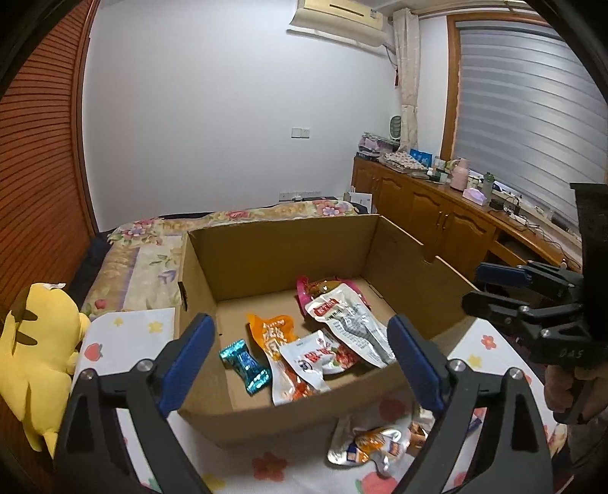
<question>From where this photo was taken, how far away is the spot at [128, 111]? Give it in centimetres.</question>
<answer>120.0 cm</answer>
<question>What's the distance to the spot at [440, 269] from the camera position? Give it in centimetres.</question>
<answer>26.7 cm</answer>
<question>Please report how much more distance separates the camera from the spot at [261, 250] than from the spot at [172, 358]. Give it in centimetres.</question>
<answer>25.7 cm</answer>
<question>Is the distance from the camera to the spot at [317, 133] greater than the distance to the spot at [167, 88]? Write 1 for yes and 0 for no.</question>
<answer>1</answer>
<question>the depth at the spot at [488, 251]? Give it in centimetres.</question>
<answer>103.9 cm</answer>
